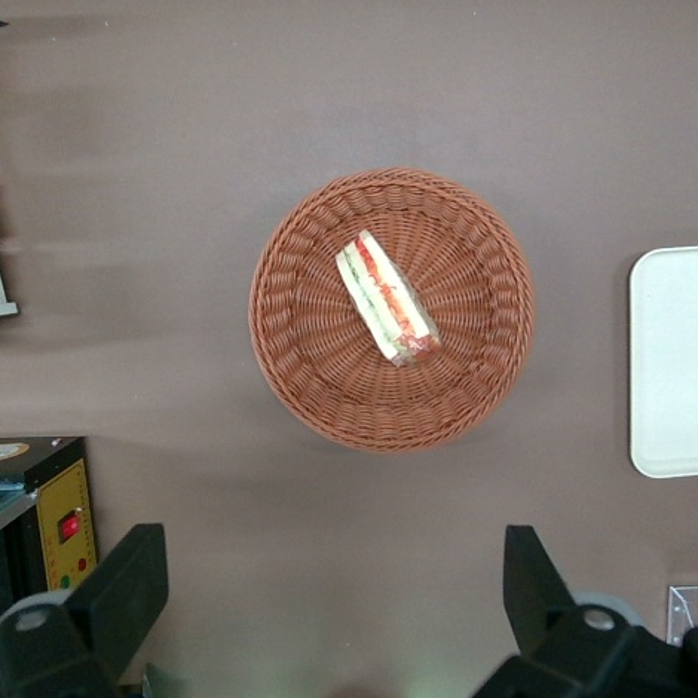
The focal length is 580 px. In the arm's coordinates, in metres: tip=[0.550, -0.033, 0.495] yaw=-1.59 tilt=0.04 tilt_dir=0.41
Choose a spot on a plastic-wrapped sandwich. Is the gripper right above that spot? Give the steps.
Plastic-wrapped sandwich: pixel (403, 330)
Where the gripper would land: (375, 338)
Gap right in the image ≈ 0.028 m
Gap up in the image ≈ 0.020 m
Image right, in the arm's axes = (cos(yaw), sin(yaw)) = (cos(-1.59), sin(-1.59)) = (-0.019, -1.000)
Image up, in the arm's axes = (-sin(yaw), cos(yaw)) = (1.000, -0.019)
Move = gap right · image right + gap up · image up = 0.028 · (-0.019, -1.000) + 0.020 · (1.000, -0.019) = (0.019, -0.028) m
New position = tip + move = (0.550, -0.033) + (0.019, -0.028) = (0.569, -0.061) m
Distance to move = √(0.019² + (-0.028)²) = 0.034 m
Lined up (within 0.02 m)? 0.034 ≥ 0.02, so no
